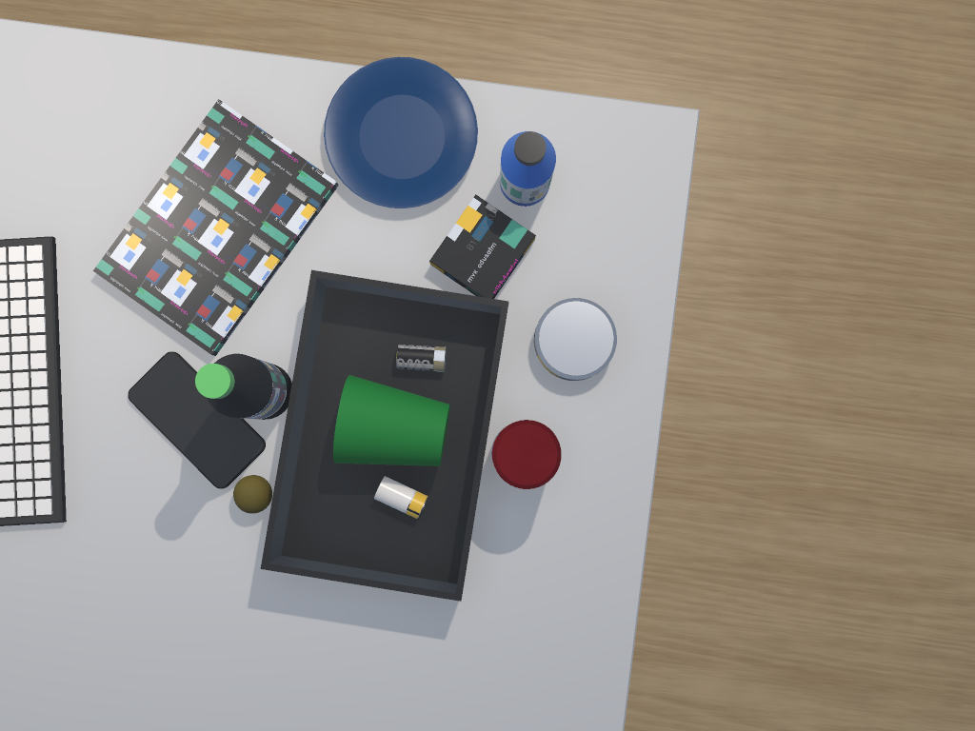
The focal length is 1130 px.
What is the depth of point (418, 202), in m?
1.192
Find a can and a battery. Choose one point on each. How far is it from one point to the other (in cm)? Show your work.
Can: at (526, 454), depth ~ 107.5 cm
Battery: at (401, 497), depth ~ 116.5 cm
Offset in the image plane ~ 13.5 cm
Depth offset = 116.5 - 107.5 = 9.0 cm
Straight-line distance = sqrt(offset in the image plane**2 + depth offset**2) = sqrt(13.5**2 + 9.0**2) = 16.2 cm
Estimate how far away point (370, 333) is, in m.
1.201
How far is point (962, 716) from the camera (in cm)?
177.8
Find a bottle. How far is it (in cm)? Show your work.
Pixel: (527, 167)
Edge pixels: (500, 168), (553, 168)
Size in pixels = 553 - 500 = 53 px
Physical size ~ 5.2 cm
Distance = focal length * physical size / size in pixels = 1130 * 5.2 / 53 = 110.9 cm
